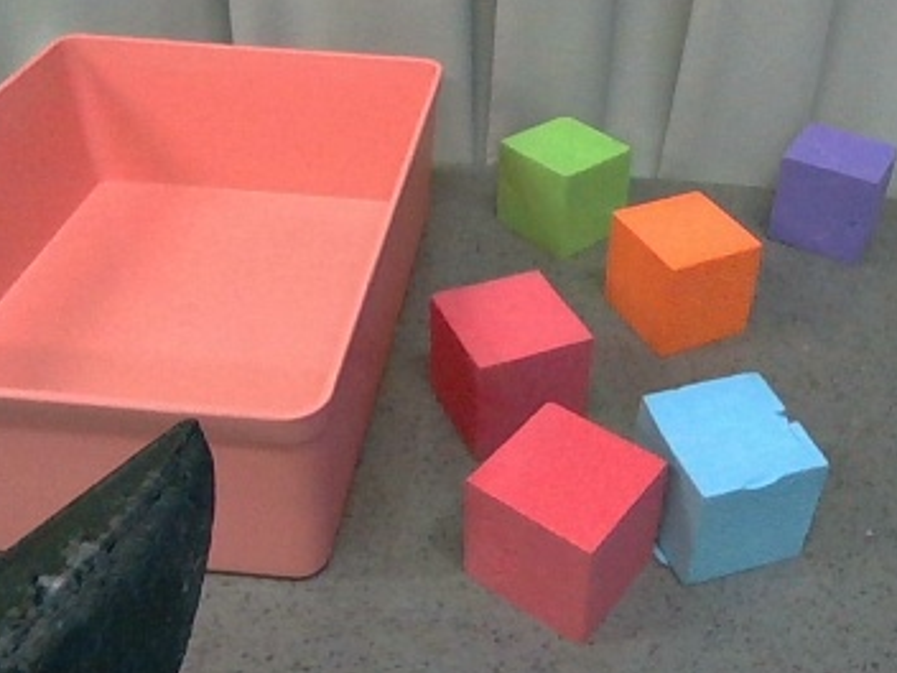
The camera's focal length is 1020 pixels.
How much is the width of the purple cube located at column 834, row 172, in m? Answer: The purple cube located at column 834, row 172: about 0.064 metres.
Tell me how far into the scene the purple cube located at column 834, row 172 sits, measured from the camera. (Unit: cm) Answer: About 62.8 centimetres.
